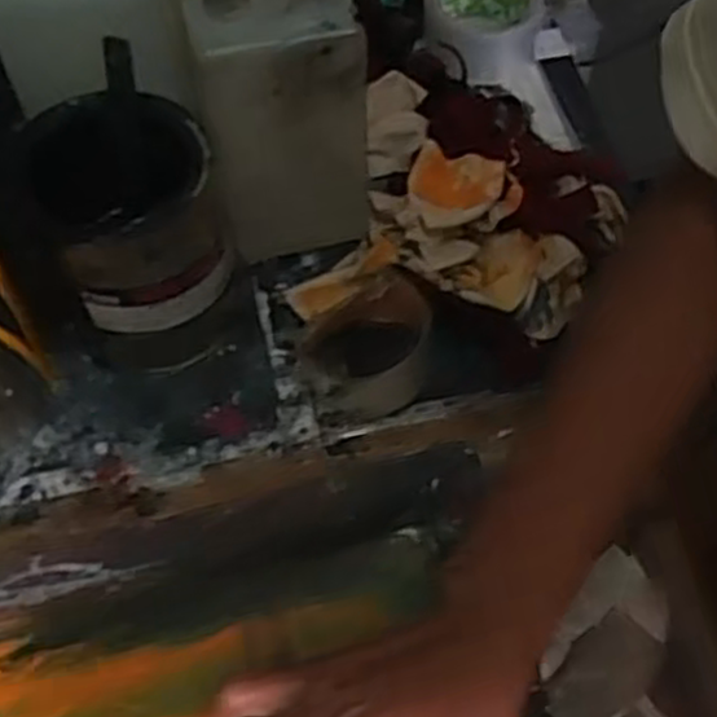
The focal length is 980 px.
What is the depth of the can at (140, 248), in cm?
60.7
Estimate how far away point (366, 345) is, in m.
0.613
